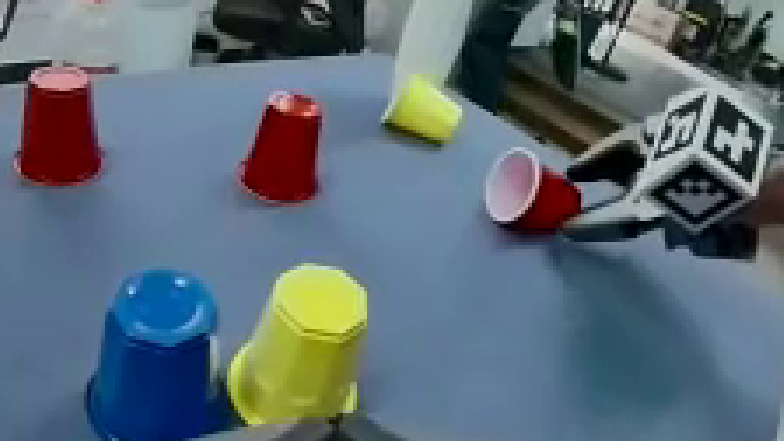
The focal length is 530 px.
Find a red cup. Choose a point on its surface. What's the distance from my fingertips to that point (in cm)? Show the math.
Where the fingertips would meet: pixel (366, 407), depth ≈ 11.0 cm
Red cup: pixel (281, 162), depth ≈ 44.4 cm
Ahead = object depth - fingertip depth = 44.4 - 11.0 = 33.4 cm
Right of the fingertips ≈ -4.9 cm
Down from the fingertips ≈ -5.5 cm
Total distance = sqrt(ahead^2 + right^2 + down^2) = sqrt(33.4^2 + (-4.9)^2 + (-5.5)^2) = 34.2 cm
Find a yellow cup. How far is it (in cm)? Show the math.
Location: (295, 369)
Edge pixels: (246, 344), (362, 344)
Apparent span = 362 - 246 = 116 px
Actual span ≈ 6.0 cm
Depth = focal length * actual span / apparent span = 530 * 6.0 / 116 = 27.4 cm
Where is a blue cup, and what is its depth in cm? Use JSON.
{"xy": [155, 376], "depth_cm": 21.8}
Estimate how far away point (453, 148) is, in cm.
63.4
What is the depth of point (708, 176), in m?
0.334
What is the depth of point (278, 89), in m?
0.657
